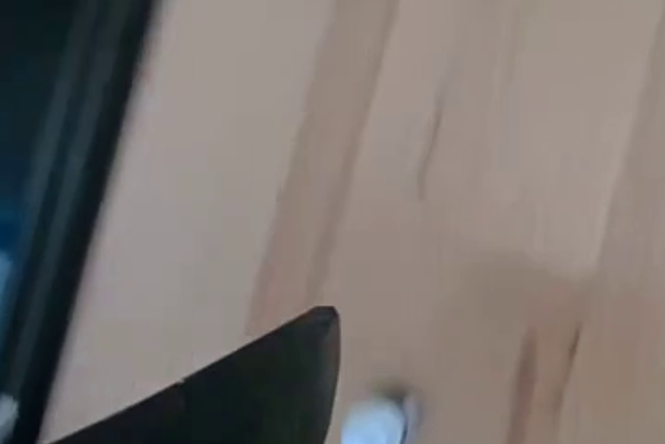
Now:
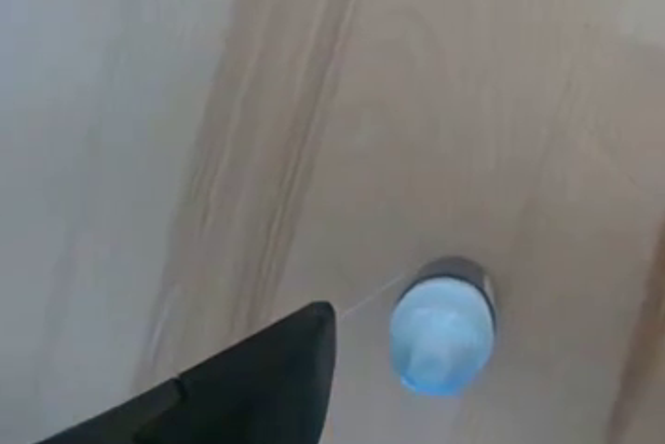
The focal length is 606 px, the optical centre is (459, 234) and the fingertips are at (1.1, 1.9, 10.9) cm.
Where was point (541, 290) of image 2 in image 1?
[446, 401]
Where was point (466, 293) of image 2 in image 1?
[388, 406]
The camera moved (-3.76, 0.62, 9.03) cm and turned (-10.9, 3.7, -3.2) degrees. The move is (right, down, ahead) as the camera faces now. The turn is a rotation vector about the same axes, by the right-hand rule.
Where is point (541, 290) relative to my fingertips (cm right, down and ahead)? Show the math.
Same point in image 1: (446, 401)
Lens distortion: small
Corrected for the turn = (446, 401) rotated by (10.9, -3.7, 3.2) degrees = (402, 280)
Disparity in x = 402 − 541 = -139 px
Pixels from centre = 402 − 459 = -57 px
Depth = (focal length × move right − pixels from centre × move ahead) ÷ disparity = (606 × (-3.76) − (-57) × 9.03) ÷ (-139) = (-2278.56 − (-514.71)) ÷ (-139) = -1763.85 ÷ (-139) = 12.7 cm
Right of the camera = (x − centre x) × depth ÷ focal length = (541 − 459) × 12.7 ÷ 606 = 1.7 cm
Down from the camera = (y − centre y) × depth ÷ focal length = (290 − 234) × 12.7 ÷ 606 = 1.2 cm
Offset = (right, down, depth) − fingertips = (1.7, 1.2, 12.7) − (1.1, 1.9, 10.9) = (0.6, -0.7, 1.8) cm
If I closed now, would that point be between the fingertips? no
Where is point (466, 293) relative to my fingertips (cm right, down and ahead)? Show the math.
Same point in image 1: (388, 406)
Lens distortion: small
Corrected for the turn = (388, 406) rotated by (10.9, -3.7, 3.2) degrees = (345, 282)
Disparity in x = 345 − 466 = -121 px
Pixels from centre = 345 − 459 = -114 px
Depth = (focal length × move right − pixels from centre × move ahead) ÷ disparity = (606 × (-3.76) − (-114) × 9.03) ÷ (-121) = (-2278.56 − (-1029.42)) ÷ (-121) = -1249.14 ÷ (-121) = 10.3 cm
Right of the camera = (x − centre x) × depth ÷ focal length = (466 − 459) × 10.3 ÷ 606 = 0.1 cm
Down from the camera = (y − centre y) × depth ÷ focal length = (293 − 234) × 10.3 ÷ 606 = 1.0 cm
Offset = (right, down, depth) − fingertips = (0.1, 1.0, 10.3) − (1.1, 1.9, 10.9) = (-1.0, -0.9, -0.6) cm
If I closed now, would that point be between the fingertips? yes
